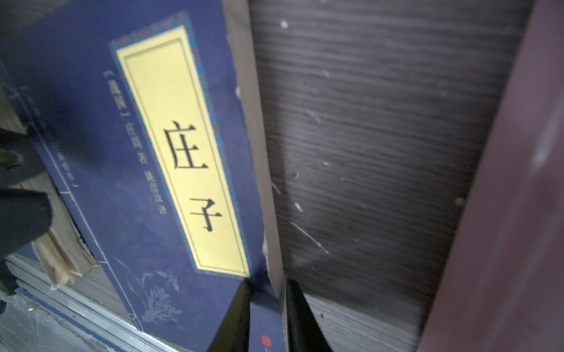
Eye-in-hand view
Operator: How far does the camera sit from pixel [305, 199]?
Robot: About 0.077 m
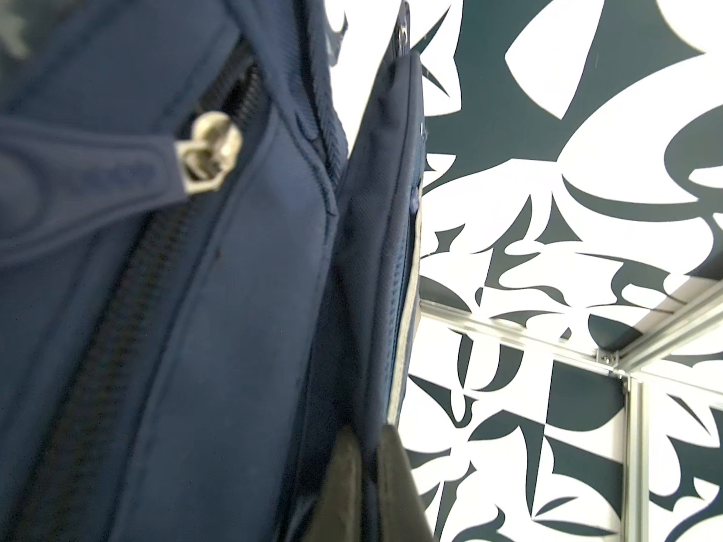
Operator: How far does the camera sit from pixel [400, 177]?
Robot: About 0.103 m
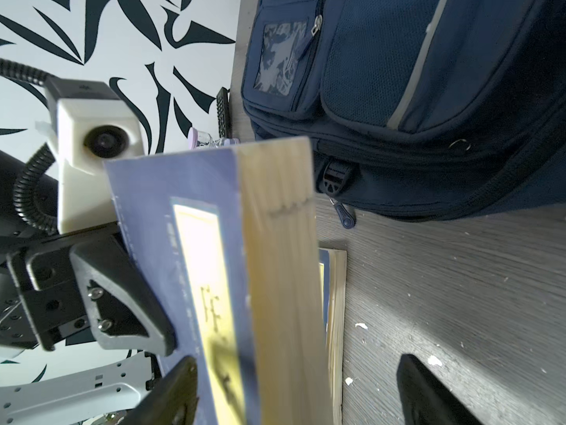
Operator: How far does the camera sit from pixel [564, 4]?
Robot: About 0.109 m
